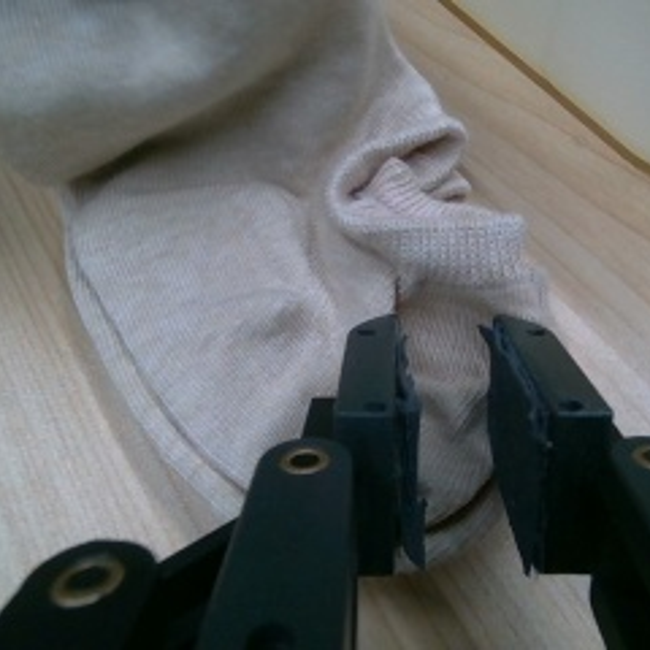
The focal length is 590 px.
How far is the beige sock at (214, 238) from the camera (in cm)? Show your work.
Real size ≈ 8.1 cm
Endpoints: (88, 328), (429, 87)
Size in the image = √((429 - 88)² + (328 - 87)²) = 418 px
Distance from the camera = focal length · real size / size in the image = 590 · 8.1 / 418 = 11.4 cm
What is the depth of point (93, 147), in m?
0.104
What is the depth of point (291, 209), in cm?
11.7
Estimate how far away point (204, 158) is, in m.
0.120
